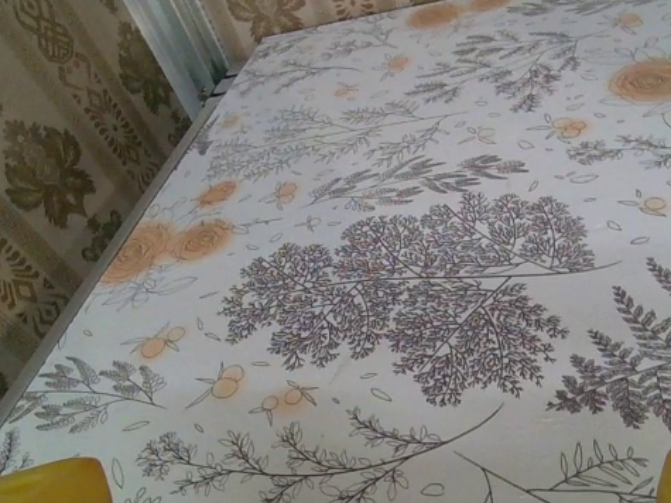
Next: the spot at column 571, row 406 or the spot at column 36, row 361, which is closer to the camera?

The spot at column 571, row 406.

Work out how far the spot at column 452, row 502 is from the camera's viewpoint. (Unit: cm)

15.4cm.

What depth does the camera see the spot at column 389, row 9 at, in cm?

44.6cm.

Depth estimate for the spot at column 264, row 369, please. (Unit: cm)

21.4cm.

